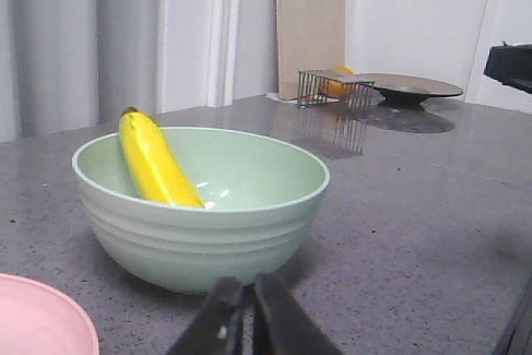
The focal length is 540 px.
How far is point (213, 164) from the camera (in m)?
0.518
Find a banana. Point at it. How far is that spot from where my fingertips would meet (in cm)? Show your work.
Where the fingertips would meet: at (245, 340), depth ≈ 11.6 cm
Banana: at (161, 181), depth ≈ 43.5 cm
Ahead = object depth - fingertip depth = 43.5 - 11.6 = 31.9 cm
Right of the fingertips ≈ -7.0 cm
Down from the fingertips ≈ -3.7 cm
Distance = √(ahead² + right² + down²) = √(31.9² + (-7.0)² + (-3.7)²) = 32.9 cm
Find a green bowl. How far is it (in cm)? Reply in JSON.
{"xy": [260, 186], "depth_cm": 50.3}
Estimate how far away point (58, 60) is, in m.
0.775
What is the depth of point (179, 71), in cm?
94.8
